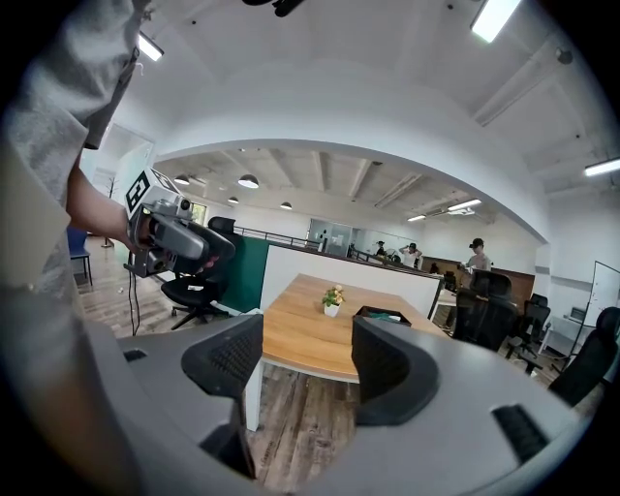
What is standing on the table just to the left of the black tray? A small potted plant
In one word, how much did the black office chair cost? Unknown
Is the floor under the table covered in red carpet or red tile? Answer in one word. Neither
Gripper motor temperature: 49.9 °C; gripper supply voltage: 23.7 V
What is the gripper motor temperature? It is 49.9 °C
What's the camera depth reading for point (304,292)? Measure in meters. Answer in JSON. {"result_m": 0.9}
What's the range from the camera to the point at (383,315)? Measure in meters. Answer in JSON. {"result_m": 0.6}
